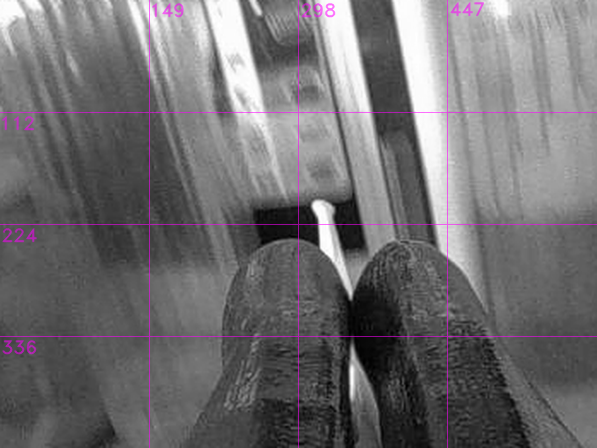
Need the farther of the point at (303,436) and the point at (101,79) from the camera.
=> The point at (101,79)
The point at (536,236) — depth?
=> 28.5cm
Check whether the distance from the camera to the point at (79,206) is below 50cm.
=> Yes
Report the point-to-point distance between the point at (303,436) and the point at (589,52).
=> 25.4cm
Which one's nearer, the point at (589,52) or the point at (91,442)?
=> The point at (589,52)
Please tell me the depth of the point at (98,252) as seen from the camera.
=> 30.5cm
